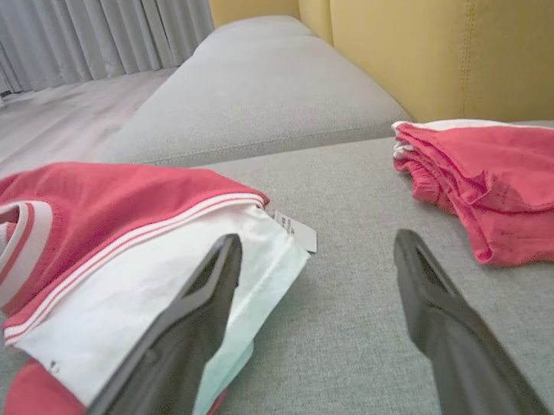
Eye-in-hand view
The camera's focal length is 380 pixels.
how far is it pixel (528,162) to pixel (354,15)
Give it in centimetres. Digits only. 95.1
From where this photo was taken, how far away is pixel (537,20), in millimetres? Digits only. 470
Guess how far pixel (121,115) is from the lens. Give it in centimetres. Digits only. 230.4
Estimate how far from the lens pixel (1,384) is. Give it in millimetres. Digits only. 210
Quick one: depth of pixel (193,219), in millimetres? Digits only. 225
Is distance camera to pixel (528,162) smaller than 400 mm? Yes
